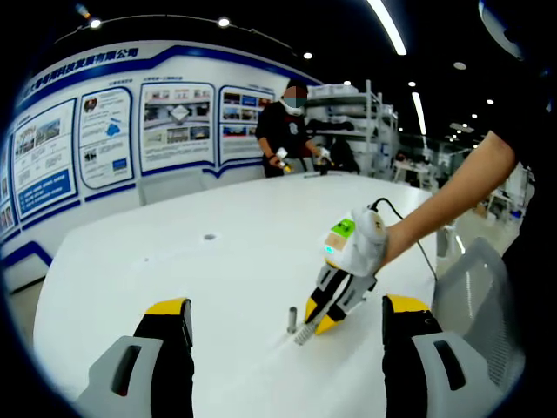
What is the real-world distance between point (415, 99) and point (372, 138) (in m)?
2.816

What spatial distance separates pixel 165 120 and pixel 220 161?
92.6cm

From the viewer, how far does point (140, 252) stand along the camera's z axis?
1.377 feet

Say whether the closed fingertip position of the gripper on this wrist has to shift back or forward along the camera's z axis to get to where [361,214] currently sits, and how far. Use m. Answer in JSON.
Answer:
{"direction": "forward", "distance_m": 0.058}

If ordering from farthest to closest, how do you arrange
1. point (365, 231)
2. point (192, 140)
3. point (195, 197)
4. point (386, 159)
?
point (386, 159)
point (192, 140)
point (195, 197)
point (365, 231)

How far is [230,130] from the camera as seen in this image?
221.1 centimetres

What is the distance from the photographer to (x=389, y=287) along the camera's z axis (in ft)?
1.080

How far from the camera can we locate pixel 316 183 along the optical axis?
1.268 metres

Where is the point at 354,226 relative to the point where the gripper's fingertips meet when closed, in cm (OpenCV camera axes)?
(7.0, -4.4, 6.7)

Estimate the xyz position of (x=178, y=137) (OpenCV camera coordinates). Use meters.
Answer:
(-1.204, -0.876, 1.747)

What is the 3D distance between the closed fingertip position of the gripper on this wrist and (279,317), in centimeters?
20.3

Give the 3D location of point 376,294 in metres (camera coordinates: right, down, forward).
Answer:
(0.189, 0.166, 0.316)

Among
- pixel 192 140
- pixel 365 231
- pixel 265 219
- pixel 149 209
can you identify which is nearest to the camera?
pixel 365 231

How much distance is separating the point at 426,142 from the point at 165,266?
19.697ft

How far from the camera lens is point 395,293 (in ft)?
1.017

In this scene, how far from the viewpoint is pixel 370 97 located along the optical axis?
173.7cm

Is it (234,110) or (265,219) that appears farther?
(234,110)

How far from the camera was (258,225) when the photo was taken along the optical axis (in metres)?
0.618

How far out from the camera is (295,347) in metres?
0.224

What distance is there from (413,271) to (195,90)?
249.8 cm

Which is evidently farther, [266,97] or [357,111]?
[357,111]

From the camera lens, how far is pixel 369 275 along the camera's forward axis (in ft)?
0.669

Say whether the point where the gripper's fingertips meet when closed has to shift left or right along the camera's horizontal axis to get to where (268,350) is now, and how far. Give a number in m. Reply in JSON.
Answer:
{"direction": "left", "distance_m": 0.026}

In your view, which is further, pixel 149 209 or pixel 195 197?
pixel 195 197

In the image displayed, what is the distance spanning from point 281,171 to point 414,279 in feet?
4.683

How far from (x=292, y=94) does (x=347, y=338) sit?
1696 mm

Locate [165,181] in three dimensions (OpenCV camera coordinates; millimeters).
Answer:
(-678, -183, 896)
